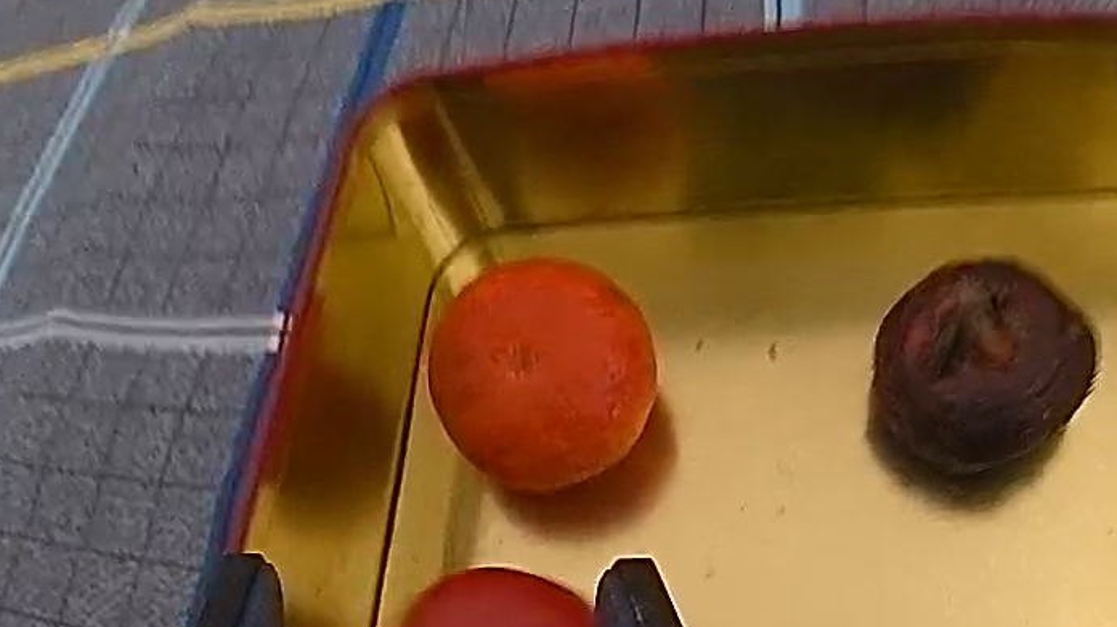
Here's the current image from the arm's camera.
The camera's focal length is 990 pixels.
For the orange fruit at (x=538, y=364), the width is 37 millimeters.
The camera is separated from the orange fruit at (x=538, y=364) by 149 millimeters.
